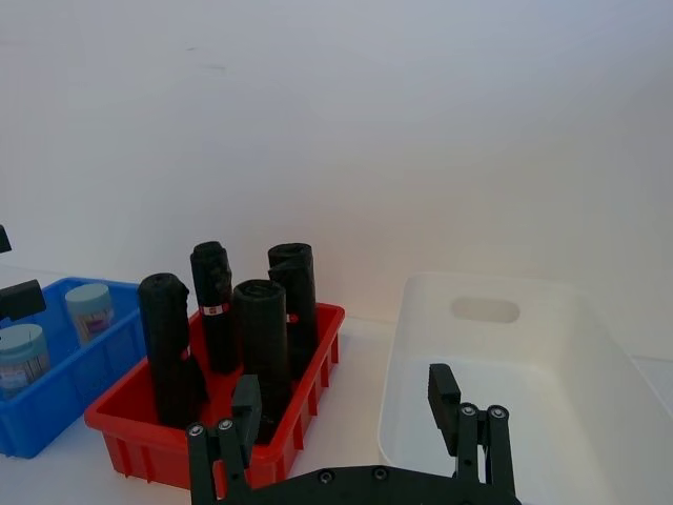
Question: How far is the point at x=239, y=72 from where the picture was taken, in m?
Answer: The depth is 0.534 m.

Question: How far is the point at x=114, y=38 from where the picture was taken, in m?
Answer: The depth is 0.563 m.

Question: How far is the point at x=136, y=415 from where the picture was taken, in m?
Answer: The depth is 0.394 m.

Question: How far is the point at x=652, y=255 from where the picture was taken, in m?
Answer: The depth is 0.481 m.

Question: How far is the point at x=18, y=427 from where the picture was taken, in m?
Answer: The depth is 0.372 m.

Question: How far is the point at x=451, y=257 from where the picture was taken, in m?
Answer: The depth is 0.551 m.

